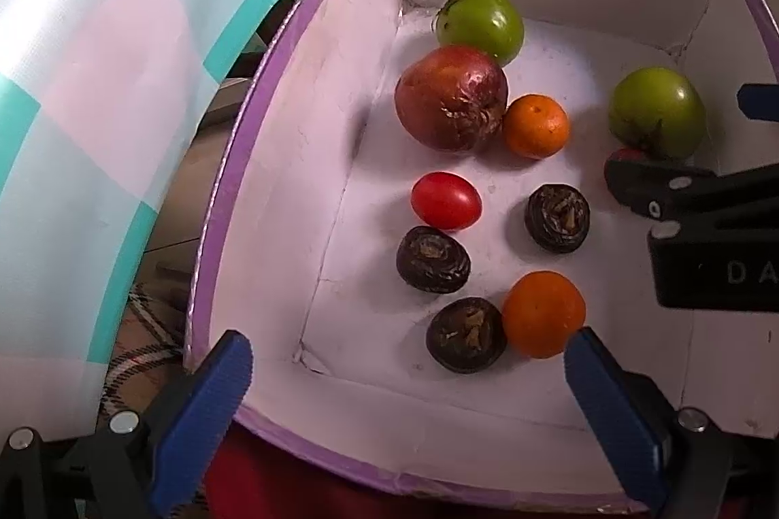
### Measuring in pixels up from the bottom edge of the photo, is the dark brown round fruit at (466, 340) at a greater height than the green fruit at (477, 18)? Format: JSON
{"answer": "no"}

### Reading the picture upward from its lower edge, which comes last, the small red fruit at (447, 202) or the green fruit at (477, 18)? Format: JSON
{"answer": "the green fruit"}

